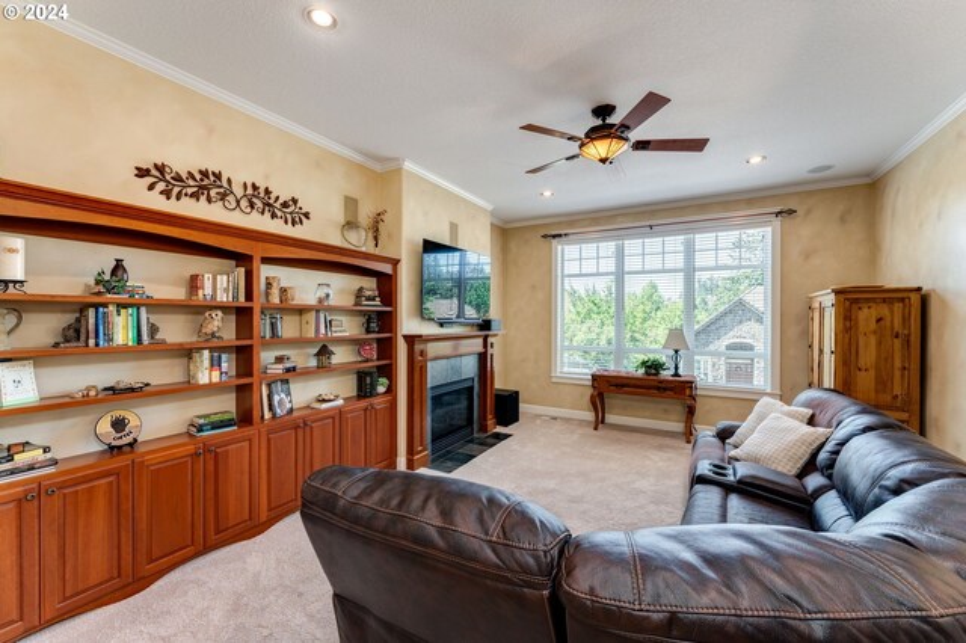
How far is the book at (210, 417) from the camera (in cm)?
261.5
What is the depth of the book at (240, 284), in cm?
268.0
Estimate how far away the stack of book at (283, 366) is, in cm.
302.3
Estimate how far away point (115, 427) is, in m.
2.214
